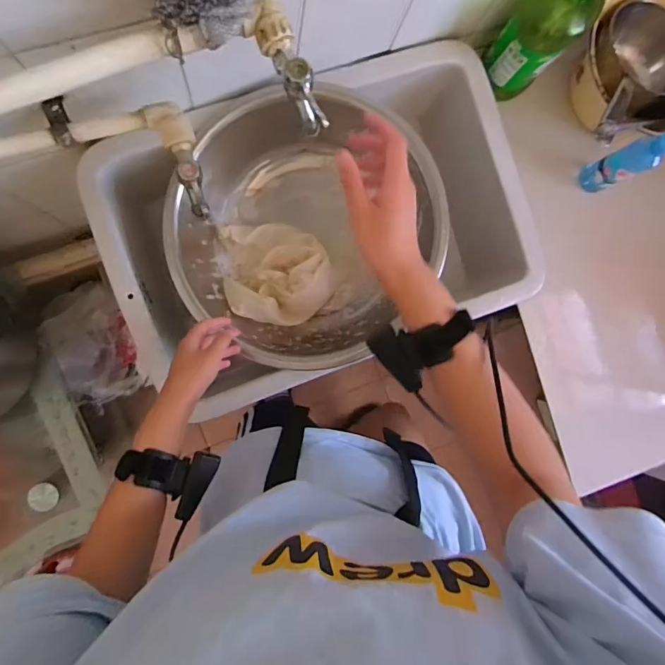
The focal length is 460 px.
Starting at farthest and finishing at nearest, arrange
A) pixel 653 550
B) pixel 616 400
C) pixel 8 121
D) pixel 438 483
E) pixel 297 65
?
pixel 616 400 → pixel 438 483 → pixel 8 121 → pixel 297 65 → pixel 653 550

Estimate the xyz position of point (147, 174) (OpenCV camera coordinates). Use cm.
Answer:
(-25.6, -22.0, 63.4)

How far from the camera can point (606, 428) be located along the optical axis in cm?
134.6

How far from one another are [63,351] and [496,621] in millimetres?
900

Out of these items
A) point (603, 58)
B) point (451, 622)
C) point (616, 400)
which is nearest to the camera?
point (451, 622)

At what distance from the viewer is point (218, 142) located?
0.617m

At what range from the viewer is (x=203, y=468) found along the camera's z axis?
49.5 cm

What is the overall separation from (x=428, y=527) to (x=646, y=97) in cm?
70.5

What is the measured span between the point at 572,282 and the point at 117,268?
1.217 meters

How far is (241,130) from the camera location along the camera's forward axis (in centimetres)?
61.2

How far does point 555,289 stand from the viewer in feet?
4.549

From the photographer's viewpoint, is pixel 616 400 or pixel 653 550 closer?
pixel 653 550

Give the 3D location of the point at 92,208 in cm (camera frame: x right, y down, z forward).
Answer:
(-32.3, -16.7, 61.5)

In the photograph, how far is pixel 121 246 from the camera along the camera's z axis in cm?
63.6

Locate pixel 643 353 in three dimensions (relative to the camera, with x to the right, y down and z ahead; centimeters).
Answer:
(81.3, 5.4, 119.4)

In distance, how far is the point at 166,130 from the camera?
53.1 cm

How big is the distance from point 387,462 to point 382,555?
0.183 m

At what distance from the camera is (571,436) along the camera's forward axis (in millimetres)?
1442

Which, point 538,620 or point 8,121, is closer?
point 538,620

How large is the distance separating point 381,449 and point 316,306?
235 mm

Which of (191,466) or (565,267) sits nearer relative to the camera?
(191,466)

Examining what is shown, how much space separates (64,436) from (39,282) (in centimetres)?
28.5

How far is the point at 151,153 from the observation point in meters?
0.627
